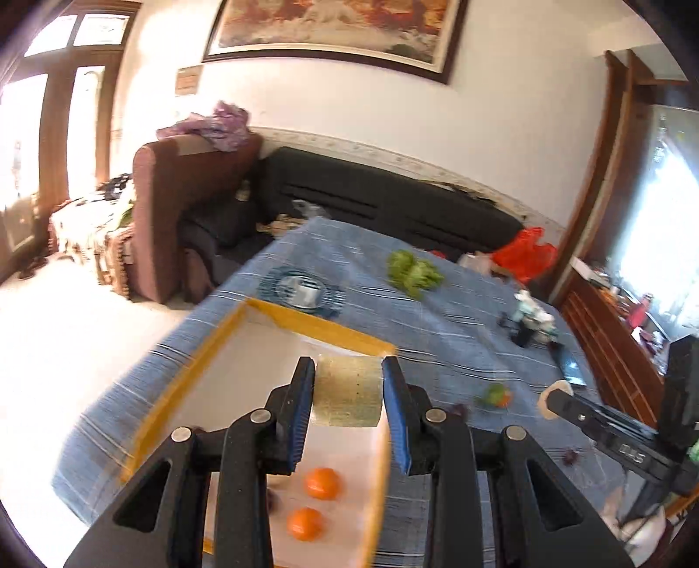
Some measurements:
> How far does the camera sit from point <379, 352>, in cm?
approx. 38.3 cm
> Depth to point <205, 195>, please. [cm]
approx. 126.2 cm
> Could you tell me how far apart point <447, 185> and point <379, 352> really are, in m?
approx. 1.558 m
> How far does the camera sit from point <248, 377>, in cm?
approx. 31.2 cm
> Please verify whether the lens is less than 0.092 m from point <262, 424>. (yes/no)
yes
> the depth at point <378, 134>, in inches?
approx. 60.5 in
